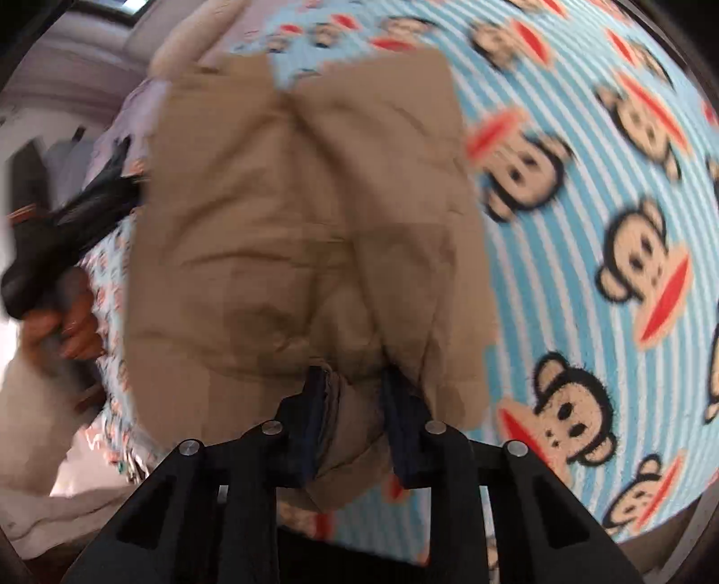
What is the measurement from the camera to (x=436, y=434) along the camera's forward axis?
0.241ft

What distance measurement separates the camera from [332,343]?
4.85 inches

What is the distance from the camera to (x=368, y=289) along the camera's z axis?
0.406ft

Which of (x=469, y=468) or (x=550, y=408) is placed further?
(x=550, y=408)

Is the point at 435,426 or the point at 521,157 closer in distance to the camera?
the point at 435,426

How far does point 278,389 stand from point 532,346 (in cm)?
13.5

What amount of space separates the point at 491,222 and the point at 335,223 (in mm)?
89

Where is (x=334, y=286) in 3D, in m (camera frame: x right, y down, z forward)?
(-0.009, -0.009, 0.130)

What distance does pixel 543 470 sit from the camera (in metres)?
0.054

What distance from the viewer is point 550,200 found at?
0.389 feet

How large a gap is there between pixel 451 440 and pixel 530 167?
0.154 metres

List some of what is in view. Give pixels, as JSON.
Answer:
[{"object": "jacket", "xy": [292, 202]}]

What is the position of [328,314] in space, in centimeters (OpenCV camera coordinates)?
(-1.1, 0.4, 12.5)

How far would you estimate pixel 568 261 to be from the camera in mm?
115

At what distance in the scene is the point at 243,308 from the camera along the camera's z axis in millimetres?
125

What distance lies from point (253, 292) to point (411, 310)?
0.073 meters

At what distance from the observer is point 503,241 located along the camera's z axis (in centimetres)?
13.6

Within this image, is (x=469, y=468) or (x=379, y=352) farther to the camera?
(x=379, y=352)
